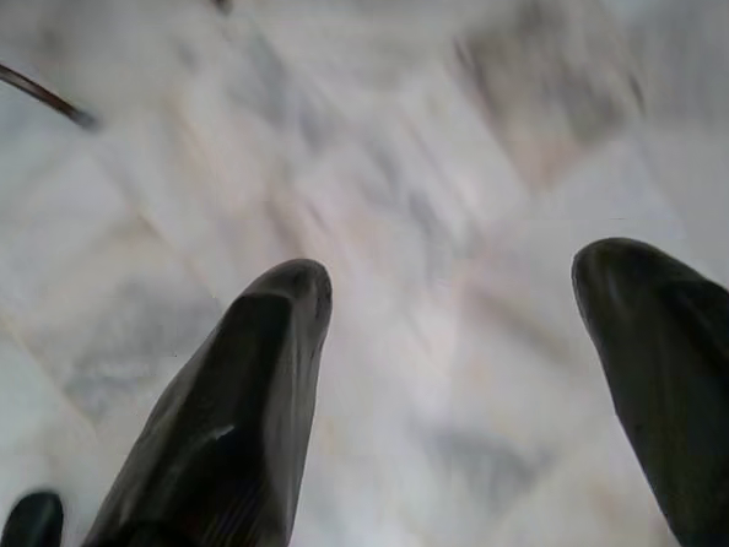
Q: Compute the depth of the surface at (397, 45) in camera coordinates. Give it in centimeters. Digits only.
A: 88.4
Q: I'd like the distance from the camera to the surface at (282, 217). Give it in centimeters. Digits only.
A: 78.4
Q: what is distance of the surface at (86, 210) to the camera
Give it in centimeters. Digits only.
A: 81.6
